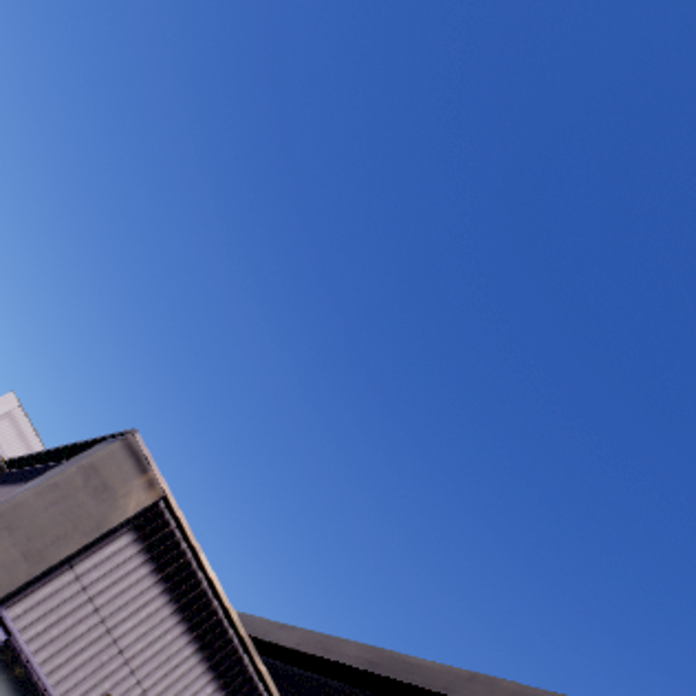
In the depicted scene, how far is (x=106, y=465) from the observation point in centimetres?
895

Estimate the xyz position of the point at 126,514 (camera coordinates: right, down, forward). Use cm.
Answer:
(-297, 224, 898)

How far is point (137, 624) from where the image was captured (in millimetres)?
8967

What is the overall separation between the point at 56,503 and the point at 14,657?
6.45 ft

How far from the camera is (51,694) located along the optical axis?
26.7 feet

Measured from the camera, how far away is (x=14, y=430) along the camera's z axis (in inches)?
1681

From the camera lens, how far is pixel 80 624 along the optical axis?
8.52 m

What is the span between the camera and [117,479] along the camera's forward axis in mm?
8997

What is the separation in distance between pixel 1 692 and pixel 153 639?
1.96 metres

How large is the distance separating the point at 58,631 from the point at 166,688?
174cm

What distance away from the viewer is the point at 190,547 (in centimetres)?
954

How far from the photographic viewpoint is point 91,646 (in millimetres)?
8545

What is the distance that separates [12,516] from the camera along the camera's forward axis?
26.6ft

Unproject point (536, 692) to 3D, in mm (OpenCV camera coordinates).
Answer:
(3340, 6231, 12249)

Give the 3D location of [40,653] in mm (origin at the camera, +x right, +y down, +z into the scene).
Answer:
(-3853, 3820, 8156)
